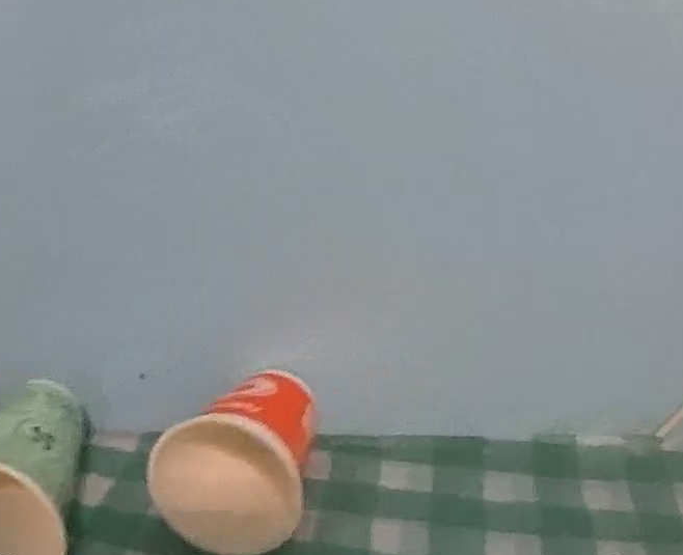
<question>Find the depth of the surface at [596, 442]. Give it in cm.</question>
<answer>42.8</answer>
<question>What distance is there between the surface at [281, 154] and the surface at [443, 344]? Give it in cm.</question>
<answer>15.9</answer>
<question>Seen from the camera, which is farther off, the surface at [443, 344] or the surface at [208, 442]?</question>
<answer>surface at [443, 344]</answer>
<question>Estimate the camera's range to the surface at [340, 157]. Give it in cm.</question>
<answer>37.1</answer>
